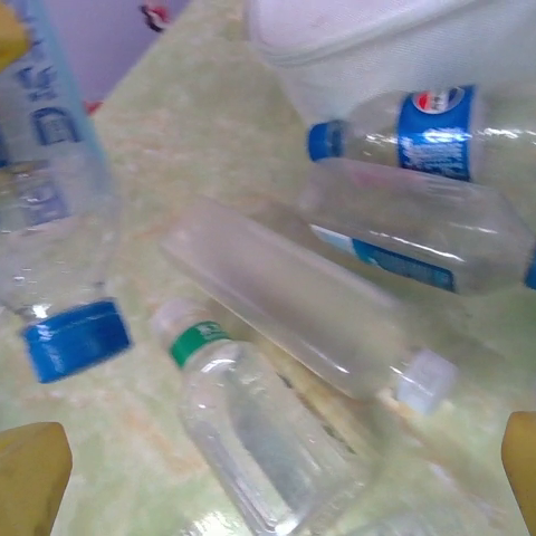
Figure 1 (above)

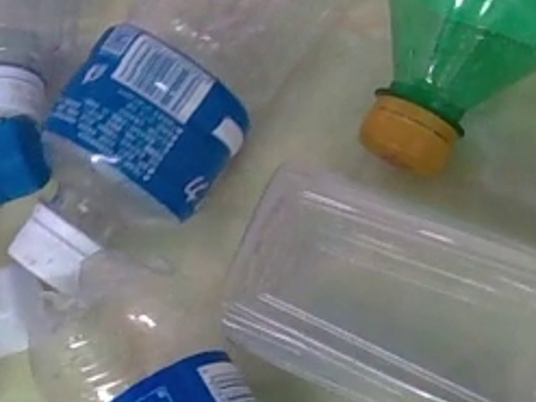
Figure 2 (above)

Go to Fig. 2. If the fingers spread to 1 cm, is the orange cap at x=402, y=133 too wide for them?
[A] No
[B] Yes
B

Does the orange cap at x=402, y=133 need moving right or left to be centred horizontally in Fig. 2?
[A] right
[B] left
B

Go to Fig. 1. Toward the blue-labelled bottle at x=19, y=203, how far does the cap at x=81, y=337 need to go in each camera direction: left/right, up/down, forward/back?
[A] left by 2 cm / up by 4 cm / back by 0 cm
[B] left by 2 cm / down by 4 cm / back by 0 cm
A

